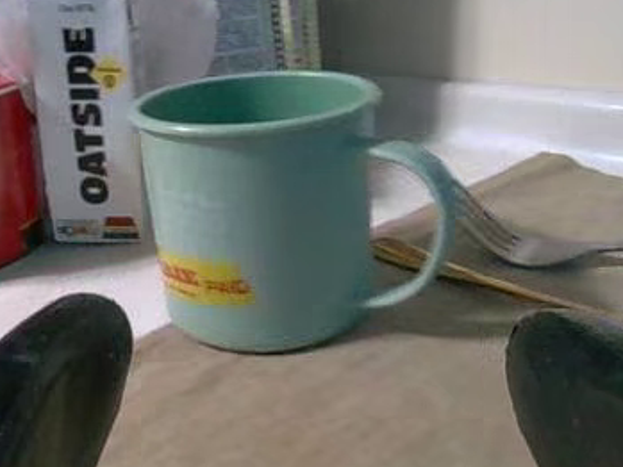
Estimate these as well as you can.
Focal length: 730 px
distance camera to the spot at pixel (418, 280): 0.230 m.
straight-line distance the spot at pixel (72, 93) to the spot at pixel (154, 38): 0.053 m.
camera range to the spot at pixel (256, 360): 0.238 m.
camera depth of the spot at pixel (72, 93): 0.314 m.
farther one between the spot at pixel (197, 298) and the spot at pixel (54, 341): The spot at pixel (197, 298).
